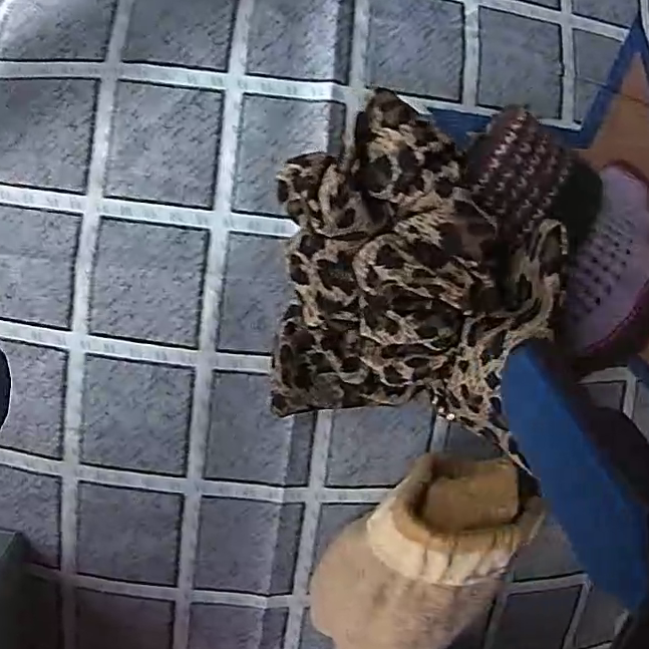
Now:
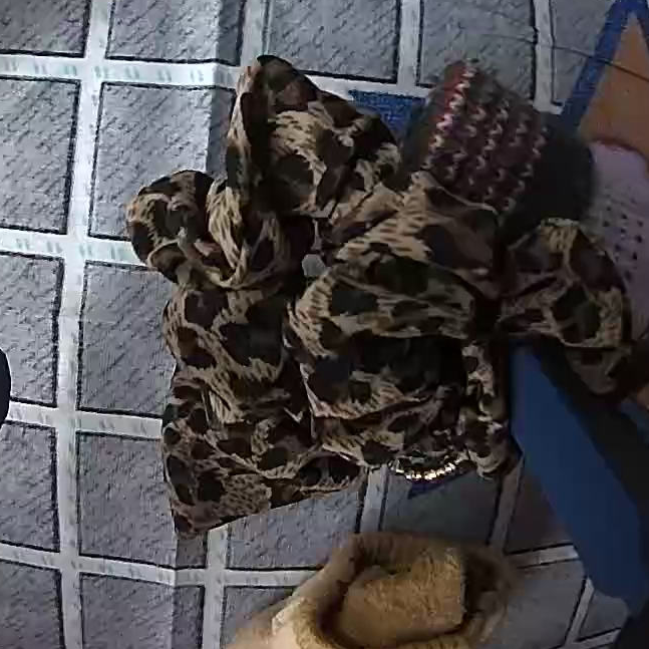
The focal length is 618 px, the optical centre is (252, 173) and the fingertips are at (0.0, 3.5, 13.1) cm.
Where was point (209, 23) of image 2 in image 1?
[326, 51]
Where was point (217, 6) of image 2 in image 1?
[332, 39]
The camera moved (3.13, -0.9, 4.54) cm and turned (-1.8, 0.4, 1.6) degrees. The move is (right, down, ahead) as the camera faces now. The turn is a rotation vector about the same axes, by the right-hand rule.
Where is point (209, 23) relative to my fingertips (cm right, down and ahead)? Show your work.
In image 1: (326, 51)
Lens distortion: small
Without the rotation = (326, 51) rotated by (1.8, -0.4, -1.6) degrees = (318, 29)
Shift in x = 318 - 209 = 109 px
Pixels from centre = 318 - 252 = 66 px
Depth = (focal length · move right - pixels from centre · move ahead) / shift = (618 · 3.13 - 66 · 4.54) / 109 = (1934.34 - 299.64) / 109 = 1634.7 / 109 = 15.0 cm
Right of the camera = (x - centre x) · depth / focal length = (209 - 252) · 15.0 / 618 = -1.0 cm
Down from the camera = (y - centre y) · depth / focal length = (23 - 173) · 15.0 / 618 = -3.6 cm
From the fingertips = (right, down, depth) - fingertips = (-1.0, -3.6, 15.0) - (0.0, 3.5, 13.1) = (-1.0, -7.1, 1.9) cm
Between the fingers? no
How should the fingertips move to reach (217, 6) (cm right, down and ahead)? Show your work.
In image 1: (332, 39)
Lens distortion: small
Without the rotation = (332, 39) rotated by (1.8, -0.4, -1.6) degrees = (324, 17)
Shift in x = 324 - 217 = 107 px
Pixels from centre = 324 - 252 = 72 px
Depth = (focal length · move right - pixels from centre · move ahead) / shift = (618 · 3.13 - 72 · 4.54) / 107 = (1934.34 - 326.88) / 107 = 1607.46 / 107 = 15.0 cm
Right of the camera ≈ -0.9 cm
Down from the camera ≈ -4.2 cm
From the fingertips = (right, down, depth) - fingertips = (-0.9, -4.2, 15.0) - (0.0, 3.5, 13.1) = (-0.9, -7.7, 1.9) cm
Between the fingers? no
